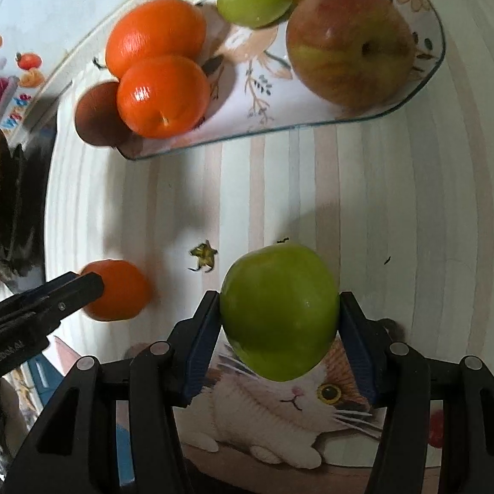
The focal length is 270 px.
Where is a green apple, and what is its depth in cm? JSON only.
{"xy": [279, 293], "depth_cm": 9.1}
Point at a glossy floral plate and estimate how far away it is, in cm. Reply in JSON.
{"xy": [257, 94], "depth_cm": 16.2}
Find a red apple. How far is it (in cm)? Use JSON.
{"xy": [350, 44], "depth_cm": 8.6}
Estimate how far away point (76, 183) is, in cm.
26.8
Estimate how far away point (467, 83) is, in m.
0.117
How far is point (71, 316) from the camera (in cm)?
27.1
